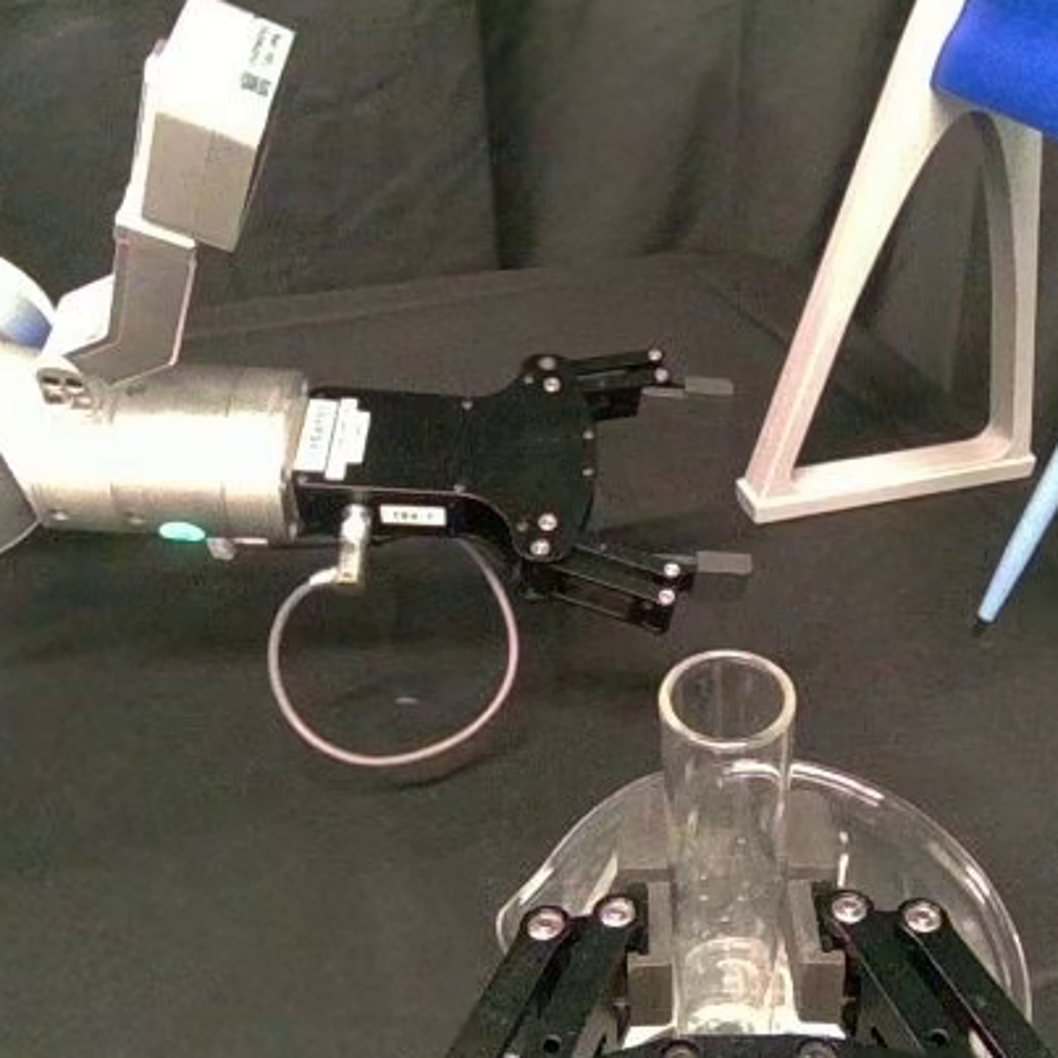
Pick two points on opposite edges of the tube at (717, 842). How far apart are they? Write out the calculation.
Real size ≈ 1.5 cm
Edge pixels: (670, 842), (783, 842)
Size in the image = 783 − 670 = 113 px
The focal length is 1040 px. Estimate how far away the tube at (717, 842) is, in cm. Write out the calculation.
Depth = focal length × real size / size in the image = 1040 × 1.5 / 113 = 13.8 cm
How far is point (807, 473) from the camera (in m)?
0.527
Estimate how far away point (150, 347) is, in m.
0.281
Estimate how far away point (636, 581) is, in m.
0.339
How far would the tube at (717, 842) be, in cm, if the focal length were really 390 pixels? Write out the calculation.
Depth = focal length × real size / size in the image = 390 × 1.5 / 113 = 5.2 cm
